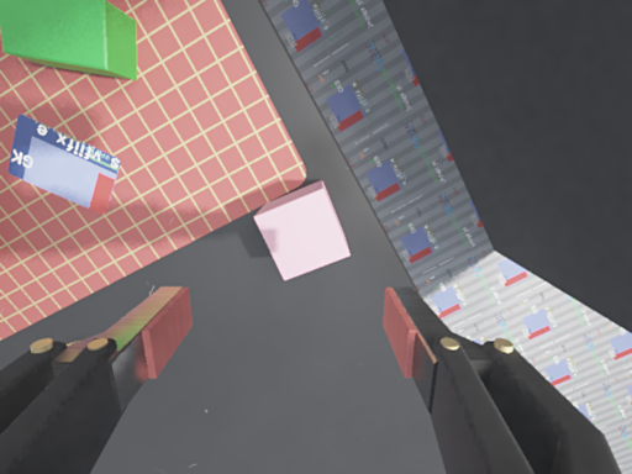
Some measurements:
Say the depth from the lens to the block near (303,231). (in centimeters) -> The camera is 22.5 centimeters from the block near (303,231).
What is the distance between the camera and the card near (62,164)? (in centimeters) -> I'd say 26.4 centimeters.
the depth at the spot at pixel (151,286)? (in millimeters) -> I'd estimate 300 millimeters.
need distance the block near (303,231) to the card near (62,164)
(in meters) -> It's about 0.220 meters.
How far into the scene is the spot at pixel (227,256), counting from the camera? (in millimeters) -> It's 291 millimeters away.
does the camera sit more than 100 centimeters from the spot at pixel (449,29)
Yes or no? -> no
